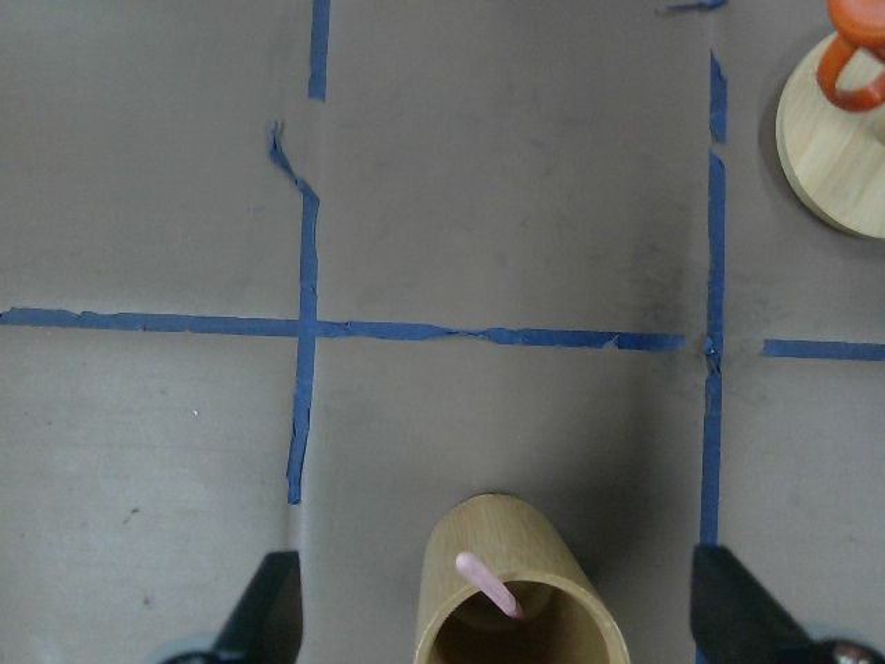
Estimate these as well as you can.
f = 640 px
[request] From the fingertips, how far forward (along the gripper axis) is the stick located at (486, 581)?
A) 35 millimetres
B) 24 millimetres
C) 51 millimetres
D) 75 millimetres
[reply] D)
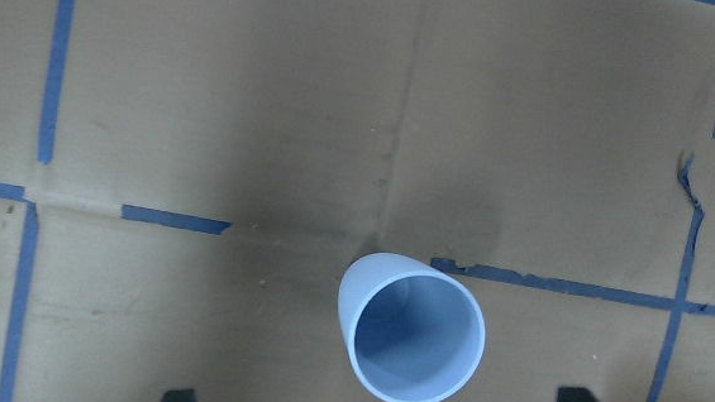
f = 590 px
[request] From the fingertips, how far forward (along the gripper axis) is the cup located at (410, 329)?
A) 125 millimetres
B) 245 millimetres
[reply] B)
